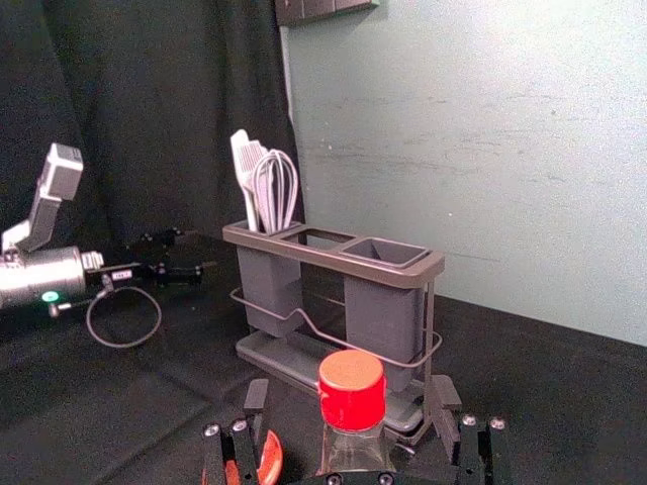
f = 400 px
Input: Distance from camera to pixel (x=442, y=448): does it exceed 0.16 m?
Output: Yes.
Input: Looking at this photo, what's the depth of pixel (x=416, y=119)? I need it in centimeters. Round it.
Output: 84 cm.
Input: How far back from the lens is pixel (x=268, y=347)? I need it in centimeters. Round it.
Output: 48 cm.
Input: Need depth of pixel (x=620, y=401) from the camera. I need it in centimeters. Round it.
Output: 38 cm.
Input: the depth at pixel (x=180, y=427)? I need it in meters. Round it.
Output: 0.38 m.
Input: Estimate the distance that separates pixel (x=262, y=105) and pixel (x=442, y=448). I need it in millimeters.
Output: 867 mm.
